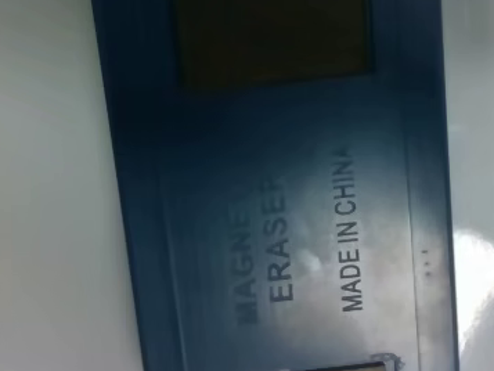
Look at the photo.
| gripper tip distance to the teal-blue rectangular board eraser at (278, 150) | 20 mm |
